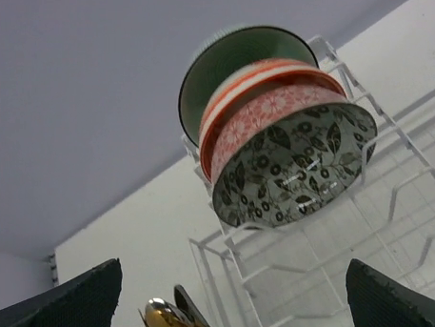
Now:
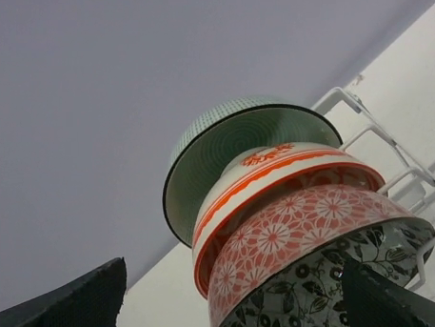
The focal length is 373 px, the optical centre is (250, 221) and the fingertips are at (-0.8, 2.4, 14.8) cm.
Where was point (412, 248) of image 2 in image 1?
[359, 150]
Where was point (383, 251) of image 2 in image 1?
[338, 156]
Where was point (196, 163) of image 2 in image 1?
[203, 77]
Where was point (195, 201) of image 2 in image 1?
[200, 107]
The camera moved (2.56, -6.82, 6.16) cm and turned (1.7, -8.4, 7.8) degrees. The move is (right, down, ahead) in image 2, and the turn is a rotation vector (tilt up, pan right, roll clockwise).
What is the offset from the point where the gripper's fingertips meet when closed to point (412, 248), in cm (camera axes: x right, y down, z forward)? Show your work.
Same point in image 1: (359, 150)
Lens distortion: small
Corrected for the turn = (359, 150) rotated by (-1.7, 8.4, -7.8) degrees = (410, 139)
Disparity in y = 139 - 248 = -109 px
Pixels from centre = 139 - 221 = -82 px
Depth = (focal length × move down - pixels from centre × move ahead) / disparity = (373 × (-6.82) - (-82) × 6.16) / (-109) = (-2543.86 - (-505.12)) / (-109) = -2038.74 / (-109) = 18.7 cm
Right of the camera = (x - centre x) × depth / focal length = (412 - 250) × 18.7 / 373 = 8.1 cm
Down from the camera = (y - centre y) × depth / focal length = (248 - 221) × 18.7 / 373 = 1.4 cm
Offset = (right, down, depth) - fingertips = (8.1, 1.4, 18.7) - (-0.8, 2.4, 14.8) = (8.9, -1.0, 3.9) cm
Is that point where the fingertips would close? no
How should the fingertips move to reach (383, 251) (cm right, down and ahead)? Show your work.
Same point in image 1: (338, 156)
Lens distortion: small
Corrected for the turn = (338, 156) rotated by (-1.7, 8.4, -7.8) degrees = (388, 149)
Disparity in y = 149 - 251 = -102 px
Pixels from centre = 149 - 221 = -72 px
Depth = (focal length × move down - pixels from centre × move ahead) / disparity = (373 × (-6.82) - (-72) × 6.16) / (-102) = (-2543.86 - (-443.52)) / (-102) = -2100.34 / (-102) = 20.6 cm
Right of the camera = (x - centre x) × depth / focal length = (383 - 250) × 20.6 / 373 = 7.3 cm
Down from the camera = (y - centre y) × depth / focal length = (251 - 221) × 20.6 / 373 = 1.7 cm
Offset = (right, down, depth) - fingertips = (7.3, 1.7, 20.6) - (-0.8, 2.4, 14.8) = (8.1, -0.7, 5.8) cm
Is that point where the fingertips would close? no
